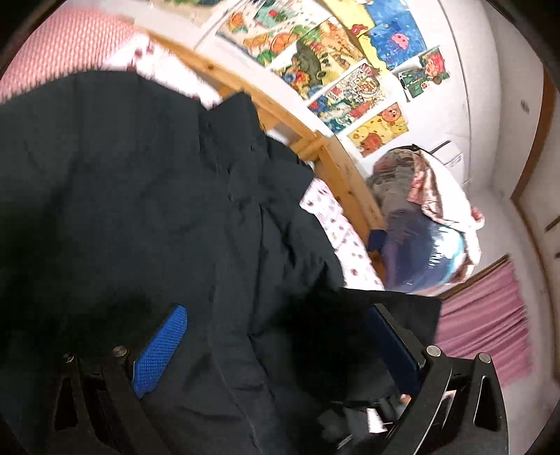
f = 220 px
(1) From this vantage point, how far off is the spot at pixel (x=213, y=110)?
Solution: roughly 25.2 cm
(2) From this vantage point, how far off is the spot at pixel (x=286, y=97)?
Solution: roughly 81.2 cm
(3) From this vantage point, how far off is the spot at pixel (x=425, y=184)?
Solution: roughly 53.7 cm
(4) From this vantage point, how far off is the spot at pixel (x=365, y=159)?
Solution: roughly 123.0 cm
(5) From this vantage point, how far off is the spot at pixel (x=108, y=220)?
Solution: roughly 12.3 cm
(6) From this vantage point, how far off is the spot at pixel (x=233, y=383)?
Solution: roughly 16.7 cm
